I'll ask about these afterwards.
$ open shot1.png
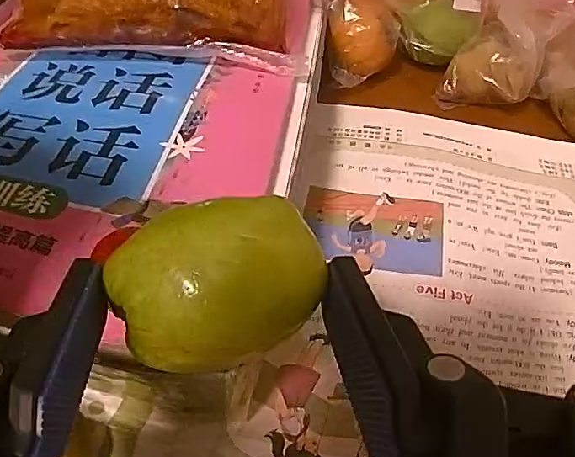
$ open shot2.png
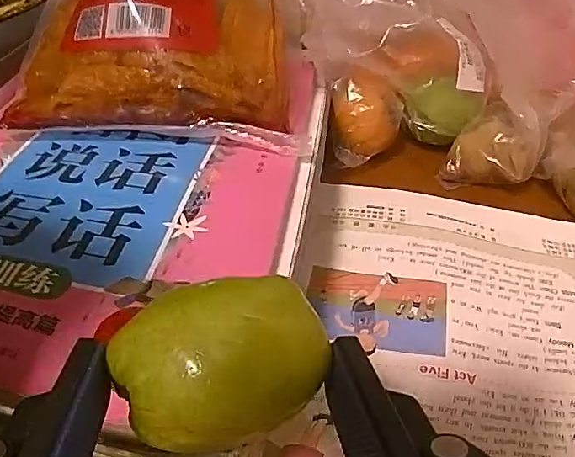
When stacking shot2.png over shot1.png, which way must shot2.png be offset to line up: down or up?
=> Up
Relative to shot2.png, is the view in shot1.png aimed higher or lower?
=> Lower
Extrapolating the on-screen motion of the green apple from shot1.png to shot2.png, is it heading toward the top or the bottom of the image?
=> The bottom
